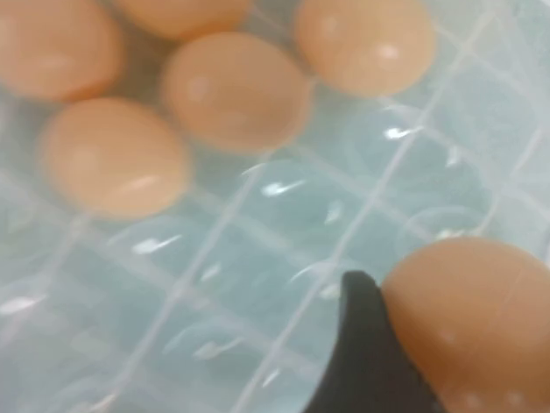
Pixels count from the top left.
1. Depth-wise, the surface at x=385, y=162 or the surface at x=48, y=74: which comes first?
the surface at x=48, y=74
2. I'd like to know which is nearer the camera: the surface at x=245, y=77 or the surface at x=91, y=221.
the surface at x=245, y=77
3. How far is the surface at x=40, y=341 from where the picture was taken?
around 22.0 centimeters
4. Work out how far the surface at x=217, y=227 is from the camera's viewpoint.
around 22.9 centimeters
5. How far does the surface at x=353, y=104 lie from the point of view of this shot?
around 23.3 centimeters
